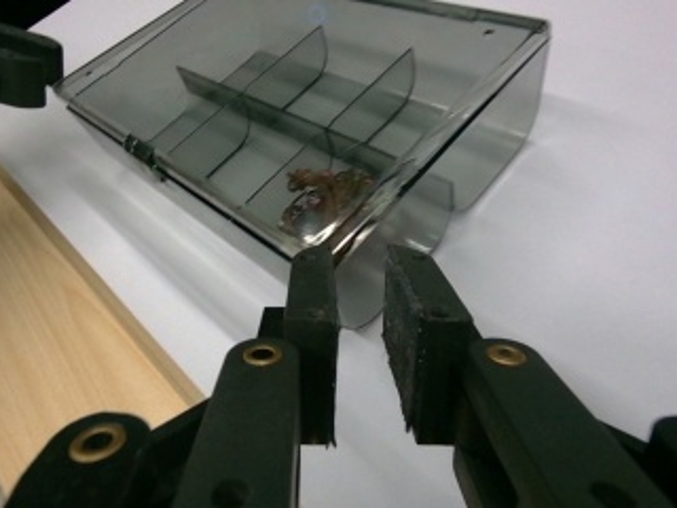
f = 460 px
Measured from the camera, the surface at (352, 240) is 13.0 centimeters away.
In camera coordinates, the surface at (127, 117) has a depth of 24.6 centimeters.
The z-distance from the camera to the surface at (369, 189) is 13.9 centimeters.
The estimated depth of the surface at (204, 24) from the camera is 25.2 centimeters.
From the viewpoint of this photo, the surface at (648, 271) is 15.4 centimeters away.
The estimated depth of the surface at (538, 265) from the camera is 16.4 centimeters.
